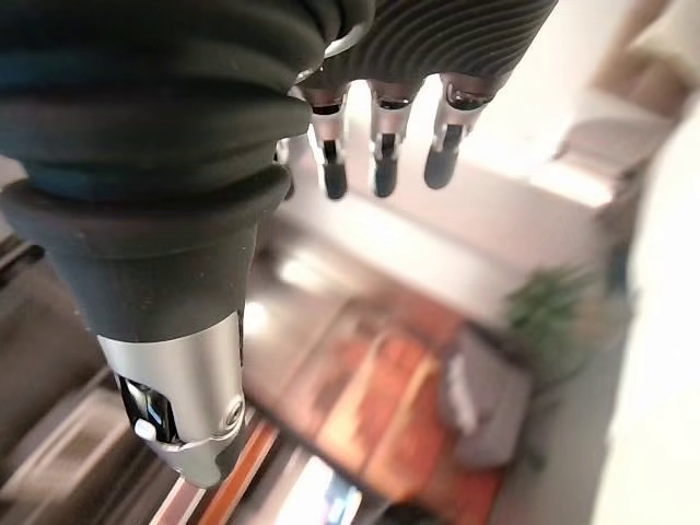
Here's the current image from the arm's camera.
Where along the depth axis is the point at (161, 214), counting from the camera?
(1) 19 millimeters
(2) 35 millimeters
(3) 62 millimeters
(3) 62 millimeters
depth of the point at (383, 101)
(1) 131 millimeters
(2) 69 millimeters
(1) 131 millimeters
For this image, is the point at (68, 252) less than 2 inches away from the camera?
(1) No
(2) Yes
(1) No
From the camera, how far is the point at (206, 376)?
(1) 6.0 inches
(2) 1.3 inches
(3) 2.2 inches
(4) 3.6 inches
(4) 3.6 inches
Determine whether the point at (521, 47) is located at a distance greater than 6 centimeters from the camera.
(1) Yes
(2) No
(1) Yes
